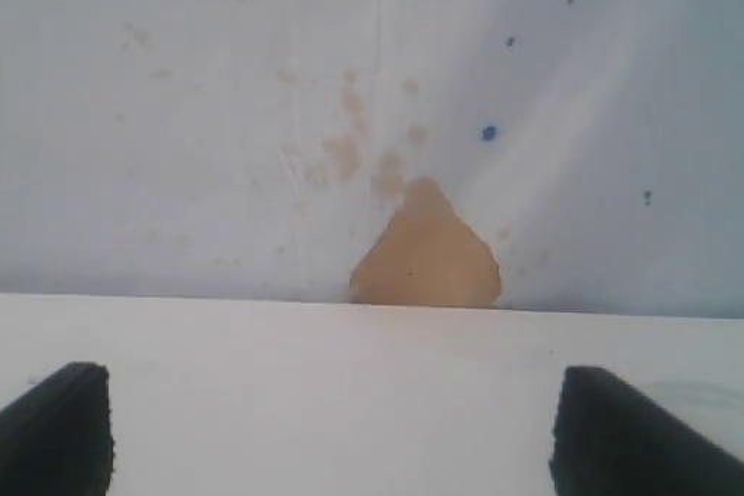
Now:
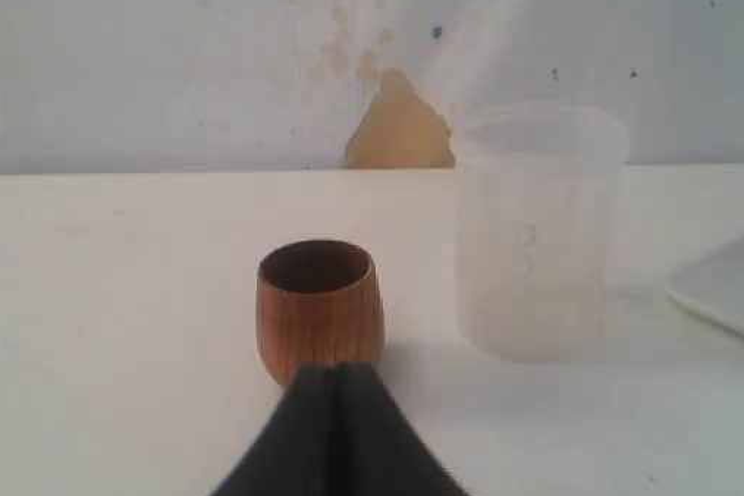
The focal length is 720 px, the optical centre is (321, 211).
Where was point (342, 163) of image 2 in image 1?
[346, 295]
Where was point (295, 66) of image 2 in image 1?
[287, 167]
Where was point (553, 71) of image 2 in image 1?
[646, 192]
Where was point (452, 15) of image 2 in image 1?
[511, 111]
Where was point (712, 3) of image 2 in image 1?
out of view
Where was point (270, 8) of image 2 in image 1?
[255, 90]
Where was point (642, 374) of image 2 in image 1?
out of view
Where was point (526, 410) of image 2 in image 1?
out of view
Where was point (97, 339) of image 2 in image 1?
out of view
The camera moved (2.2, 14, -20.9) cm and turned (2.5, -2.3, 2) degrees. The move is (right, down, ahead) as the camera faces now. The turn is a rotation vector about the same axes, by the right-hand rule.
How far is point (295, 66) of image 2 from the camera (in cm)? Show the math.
Match in image 1: (287, 167)
Lens distortion: small
With the camera's turn undone = (287, 167) rotated by (-2.5, 2.3, -2) degrees = (315, 199)
Disparity in y = 199 − 66 = 133 px
Pixels from centre = 199 − 211 = -12 px
Depth = (focal length × move down − pixels from centre × move ahead) / disparity = (720 × 14 − (-12) × (-20.9)) / 133 = (10080 − 250.8) / 133 = 9829.2 / 133 = 73.9 cm
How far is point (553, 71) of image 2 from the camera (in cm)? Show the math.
Match in image 1: (646, 192)
Lens distortion: small
With the camera's turn undone = (646, 192) rotated by (-2.5, 2.3, -2) degrees = (681, 211)
Disparity in y = 211 − 71 = 140 px
Pixels from centre = 211 − 211 = 0 px
Depth = (focal length × move down − pixels from centre × move ahead) / disparity = (720 × 14 − 0 × (-20.9)) / 140 = (10080 − 0) / 140 = 10080 / 140 = 72.0 cm
